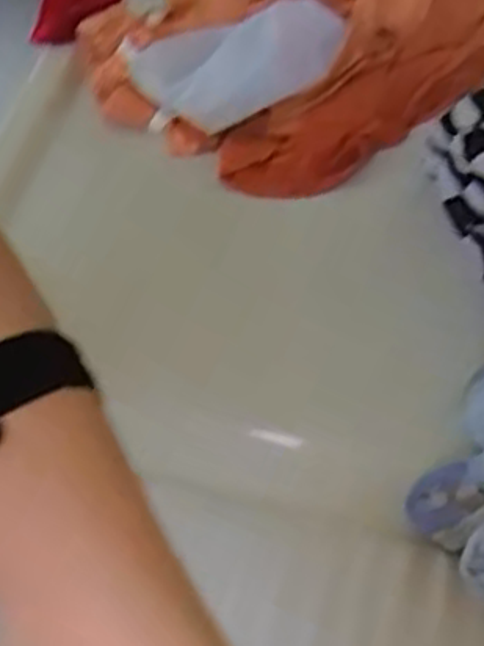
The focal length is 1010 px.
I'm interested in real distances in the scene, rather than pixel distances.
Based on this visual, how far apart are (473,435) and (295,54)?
9.55 inches

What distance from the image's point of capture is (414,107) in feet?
2.122

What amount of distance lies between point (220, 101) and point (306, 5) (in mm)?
76

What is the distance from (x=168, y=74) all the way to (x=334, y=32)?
10.5 centimetres

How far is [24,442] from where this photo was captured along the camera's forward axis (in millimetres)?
290

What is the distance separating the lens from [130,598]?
27.5 cm

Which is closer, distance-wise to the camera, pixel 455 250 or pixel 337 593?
pixel 337 593

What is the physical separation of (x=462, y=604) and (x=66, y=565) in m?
0.220

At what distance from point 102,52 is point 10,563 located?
16.86 inches

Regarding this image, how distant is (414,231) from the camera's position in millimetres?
587

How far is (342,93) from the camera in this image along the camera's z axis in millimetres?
621

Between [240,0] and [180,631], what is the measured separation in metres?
0.499

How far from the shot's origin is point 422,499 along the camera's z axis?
45.0 centimetres

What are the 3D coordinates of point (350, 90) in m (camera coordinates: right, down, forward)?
(0.066, -0.142, 0.622)

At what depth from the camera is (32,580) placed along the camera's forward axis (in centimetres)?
29.1

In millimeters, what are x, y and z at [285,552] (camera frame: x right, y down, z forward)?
(20, 108, 471)

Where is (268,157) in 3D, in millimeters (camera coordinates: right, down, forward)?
(16, -98, 598)

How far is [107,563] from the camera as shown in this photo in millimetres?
280

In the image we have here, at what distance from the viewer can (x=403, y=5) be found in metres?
0.599
